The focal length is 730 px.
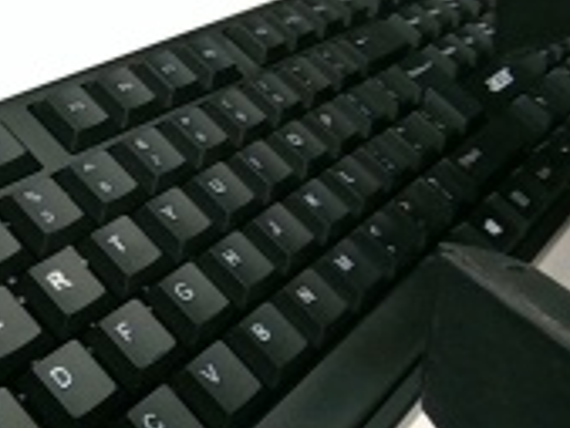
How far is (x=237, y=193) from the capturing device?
0.200 metres

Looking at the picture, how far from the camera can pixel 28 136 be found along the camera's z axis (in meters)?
0.182

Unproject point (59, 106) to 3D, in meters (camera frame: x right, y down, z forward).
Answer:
(-0.060, -0.029, 0.189)

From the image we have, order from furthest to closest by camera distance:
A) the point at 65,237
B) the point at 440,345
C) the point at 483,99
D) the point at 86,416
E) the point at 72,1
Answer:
1. the point at 483,99
2. the point at 72,1
3. the point at 65,237
4. the point at 86,416
5. the point at 440,345

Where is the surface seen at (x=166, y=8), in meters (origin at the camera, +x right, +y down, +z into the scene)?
(-0.046, -0.080, 0.283)

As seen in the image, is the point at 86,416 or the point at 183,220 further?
the point at 183,220

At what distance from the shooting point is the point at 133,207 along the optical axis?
184mm

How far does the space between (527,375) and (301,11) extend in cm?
21.3

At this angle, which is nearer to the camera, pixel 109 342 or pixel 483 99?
pixel 109 342

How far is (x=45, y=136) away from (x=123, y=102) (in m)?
0.026

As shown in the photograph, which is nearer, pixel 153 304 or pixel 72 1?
pixel 153 304

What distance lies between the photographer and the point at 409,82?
277 mm

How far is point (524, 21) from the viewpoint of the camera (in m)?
0.212

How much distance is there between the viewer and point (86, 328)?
157mm

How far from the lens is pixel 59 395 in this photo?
0.139 meters

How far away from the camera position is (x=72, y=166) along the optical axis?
0.584 feet

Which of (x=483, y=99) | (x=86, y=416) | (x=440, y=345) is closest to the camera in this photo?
(x=440, y=345)

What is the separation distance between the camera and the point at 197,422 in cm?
15.1

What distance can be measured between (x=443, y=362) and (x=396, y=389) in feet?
0.292

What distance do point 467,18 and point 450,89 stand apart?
6.6 cm

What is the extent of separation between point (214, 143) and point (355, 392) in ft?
0.256

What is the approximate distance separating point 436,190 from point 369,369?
79 millimetres

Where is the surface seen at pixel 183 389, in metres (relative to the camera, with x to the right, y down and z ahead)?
(-0.022, 0.038, 0.158)
